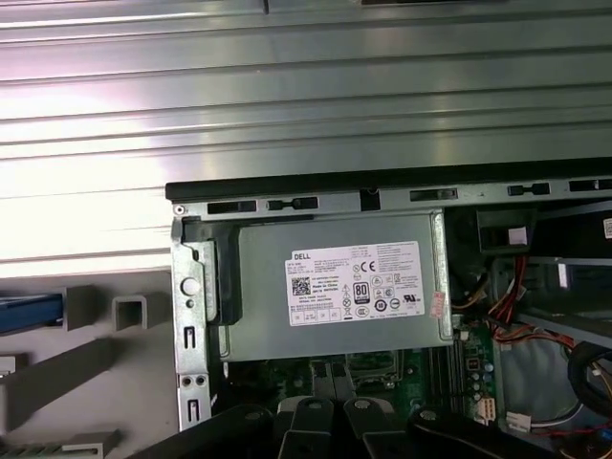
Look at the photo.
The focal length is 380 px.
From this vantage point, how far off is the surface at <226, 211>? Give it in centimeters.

20.8 centimeters

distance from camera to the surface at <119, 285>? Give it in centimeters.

36.7 centimeters

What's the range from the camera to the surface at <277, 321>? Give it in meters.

0.215 meters

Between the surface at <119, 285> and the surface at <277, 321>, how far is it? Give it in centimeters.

22.5 centimeters

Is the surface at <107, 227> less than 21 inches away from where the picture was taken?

yes

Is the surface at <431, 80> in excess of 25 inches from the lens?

no

